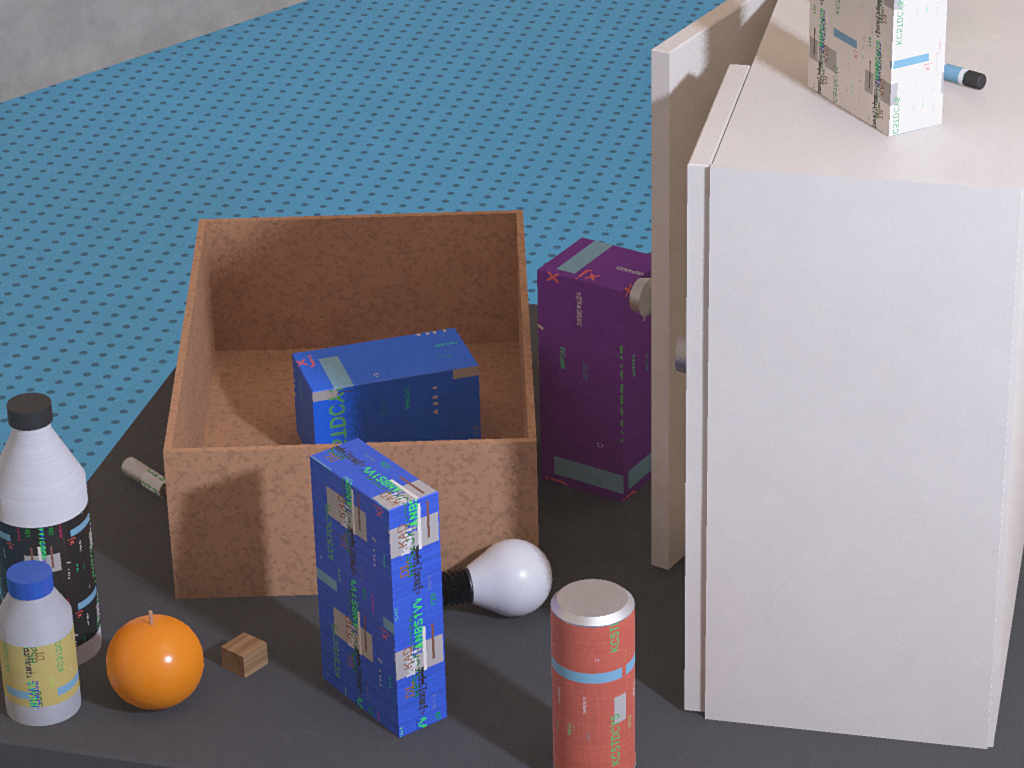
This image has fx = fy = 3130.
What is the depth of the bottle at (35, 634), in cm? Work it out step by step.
True size ≈ 11.4 cm
Opposite edges: (28, 560), (45, 725)
Size in pixels = √((45 − 28)² + (725 − 560)²) = 166 px
Depth = focal length × true size / size in pixels = 3130 × 11.4 / 166 = 215.0 cm
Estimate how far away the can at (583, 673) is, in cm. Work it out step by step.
True size ≈ 5.2 cm
Opposite edges: (552, 673), (634, 673)
Size in pixels = 634 − 552 = 82 px
Depth = focal length × true size / size in pixels = 3130 × 5.2 / 82 = 198.5 cm
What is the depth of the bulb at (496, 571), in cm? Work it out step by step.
True size ≈ 4.7 cm
Opposite edges: (496, 543), (496, 611)
Size in pixels = 611 − 543 = 68 px
Depth = focal length × true size / size in pixels = 3130 × 4.7 / 68 = 216.3 cm
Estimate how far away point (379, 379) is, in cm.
236.8
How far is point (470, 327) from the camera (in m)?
2.559
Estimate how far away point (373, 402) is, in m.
2.373
